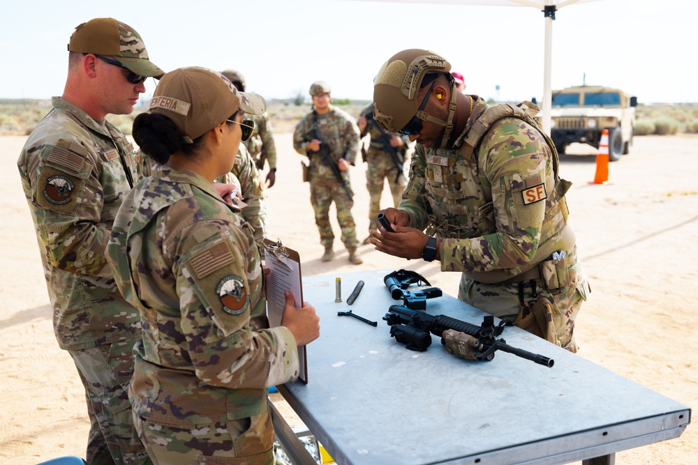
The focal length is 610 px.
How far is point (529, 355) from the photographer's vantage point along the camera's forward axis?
1.94 m

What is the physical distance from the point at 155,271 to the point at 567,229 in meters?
1.86

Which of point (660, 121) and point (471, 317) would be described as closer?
point (471, 317)

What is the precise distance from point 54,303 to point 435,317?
161 cm

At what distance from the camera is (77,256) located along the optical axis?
2379 mm

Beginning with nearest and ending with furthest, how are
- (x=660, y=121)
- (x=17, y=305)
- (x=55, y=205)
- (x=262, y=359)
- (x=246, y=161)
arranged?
(x=262, y=359) < (x=55, y=205) < (x=246, y=161) < (x=17, y=305) < (x=660, y=121)

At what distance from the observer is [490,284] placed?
273 centimetres

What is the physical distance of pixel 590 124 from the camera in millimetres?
16734

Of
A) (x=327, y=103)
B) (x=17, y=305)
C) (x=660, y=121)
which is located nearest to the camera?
(x=17, y=305)

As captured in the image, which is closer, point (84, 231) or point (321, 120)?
point (84, 231)

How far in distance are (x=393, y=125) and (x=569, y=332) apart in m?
1.23

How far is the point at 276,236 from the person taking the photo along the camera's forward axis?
8.87 metres

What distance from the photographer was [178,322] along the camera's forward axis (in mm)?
1593

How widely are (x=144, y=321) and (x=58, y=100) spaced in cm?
136

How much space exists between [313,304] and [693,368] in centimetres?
320

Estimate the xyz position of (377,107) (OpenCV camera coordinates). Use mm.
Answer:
(120, -520, 2514)

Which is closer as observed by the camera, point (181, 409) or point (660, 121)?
point (181, 409)

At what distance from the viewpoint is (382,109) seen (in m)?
2.49

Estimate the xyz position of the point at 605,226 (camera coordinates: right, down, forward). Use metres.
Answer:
(3.80, -0.08, 9.01)

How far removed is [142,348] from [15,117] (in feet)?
138

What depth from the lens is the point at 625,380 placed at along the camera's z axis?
6.40 feet

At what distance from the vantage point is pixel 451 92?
2.51m

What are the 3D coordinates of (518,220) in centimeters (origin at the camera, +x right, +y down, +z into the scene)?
(66, -5, 237)
